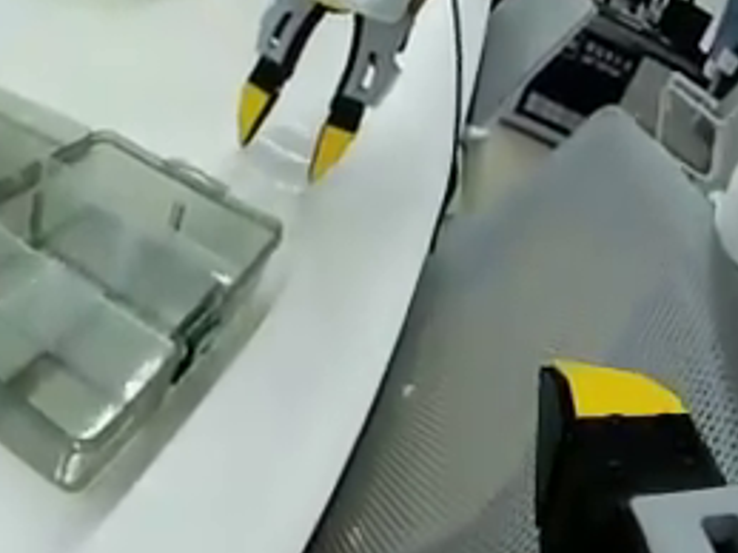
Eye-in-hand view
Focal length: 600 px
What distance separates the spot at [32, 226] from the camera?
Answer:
about 10.7 in
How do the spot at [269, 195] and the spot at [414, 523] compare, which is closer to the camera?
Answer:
the spot at [414, 523]
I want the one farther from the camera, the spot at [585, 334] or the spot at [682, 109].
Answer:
the spot at [682, 109]
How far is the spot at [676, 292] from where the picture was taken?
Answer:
about 9.8 in
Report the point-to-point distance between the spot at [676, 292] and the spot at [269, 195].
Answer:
about 10.6 in
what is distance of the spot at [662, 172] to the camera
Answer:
about 11.6 in
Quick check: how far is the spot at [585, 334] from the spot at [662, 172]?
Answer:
about 3.8 in
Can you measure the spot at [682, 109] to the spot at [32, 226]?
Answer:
about 99.0 in
